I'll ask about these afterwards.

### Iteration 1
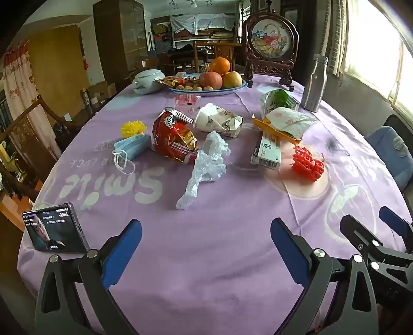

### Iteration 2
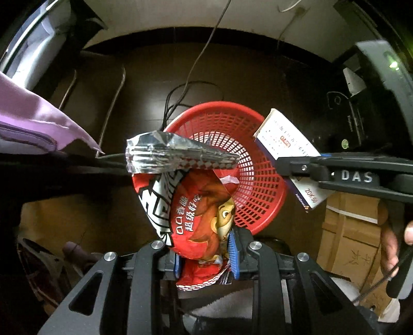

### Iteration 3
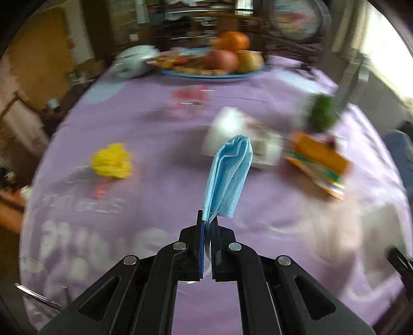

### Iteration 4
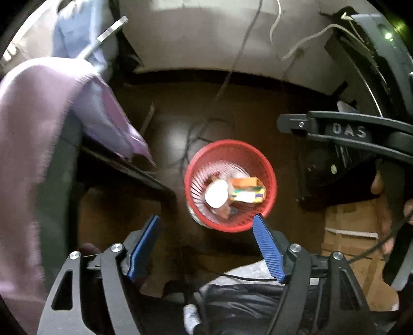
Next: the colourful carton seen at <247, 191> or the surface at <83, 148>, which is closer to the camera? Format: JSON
{"answer": "surface at <83, 148>"}

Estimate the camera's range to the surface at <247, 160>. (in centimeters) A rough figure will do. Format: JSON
{"answer_cm": 41}

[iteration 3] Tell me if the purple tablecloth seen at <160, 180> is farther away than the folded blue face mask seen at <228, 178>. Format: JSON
{"answer": true}

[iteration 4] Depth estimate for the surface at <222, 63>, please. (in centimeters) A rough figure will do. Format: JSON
{"answer_cm": 74}

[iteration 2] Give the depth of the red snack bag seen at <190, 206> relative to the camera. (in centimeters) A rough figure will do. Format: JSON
{"answer_cm": 8}

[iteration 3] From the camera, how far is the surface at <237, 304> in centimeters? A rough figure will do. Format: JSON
{"answer_cm": 12}

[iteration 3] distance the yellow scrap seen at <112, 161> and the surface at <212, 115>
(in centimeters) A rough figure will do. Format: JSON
{"answer_cm": 18}

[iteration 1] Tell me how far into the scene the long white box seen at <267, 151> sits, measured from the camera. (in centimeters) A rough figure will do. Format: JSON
{"answer_cm": 23}

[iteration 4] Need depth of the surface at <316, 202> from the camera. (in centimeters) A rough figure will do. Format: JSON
{"answer_cm": 75}

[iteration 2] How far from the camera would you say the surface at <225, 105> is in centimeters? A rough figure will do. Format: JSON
{"answer_cm": 22}

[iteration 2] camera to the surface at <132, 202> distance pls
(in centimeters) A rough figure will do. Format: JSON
{"answer_cm": 61}

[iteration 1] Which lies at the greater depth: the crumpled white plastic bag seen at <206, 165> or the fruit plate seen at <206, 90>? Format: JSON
{"answer": "fruit plate"}

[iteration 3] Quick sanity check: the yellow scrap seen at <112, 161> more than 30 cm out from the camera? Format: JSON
{"answer": false}

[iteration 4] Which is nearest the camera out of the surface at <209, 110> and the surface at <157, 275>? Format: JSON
{"answer": "surface at <157, 275>"}

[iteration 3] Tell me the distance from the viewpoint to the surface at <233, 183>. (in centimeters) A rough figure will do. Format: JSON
{"answer_cm": 10}

